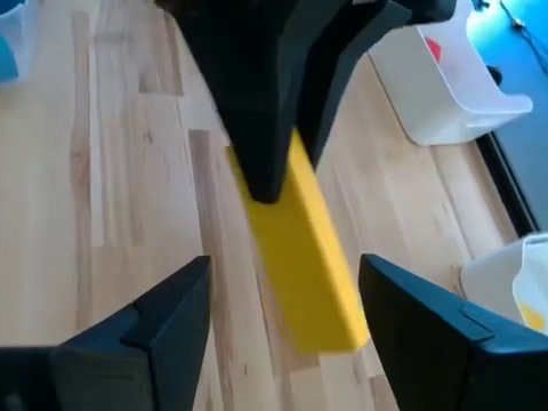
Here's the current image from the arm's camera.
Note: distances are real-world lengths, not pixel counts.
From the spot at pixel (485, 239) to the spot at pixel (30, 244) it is 19.0 inches.
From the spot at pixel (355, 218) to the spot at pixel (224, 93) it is 11.6 inches.
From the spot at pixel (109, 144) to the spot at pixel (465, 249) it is 15.9 inches.
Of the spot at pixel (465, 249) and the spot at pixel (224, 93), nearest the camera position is the spot at pixel (224, 93).
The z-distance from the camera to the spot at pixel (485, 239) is 18.2 inches.
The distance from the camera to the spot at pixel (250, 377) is 11.5 inches.
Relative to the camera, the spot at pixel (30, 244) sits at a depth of 10.5 inches.
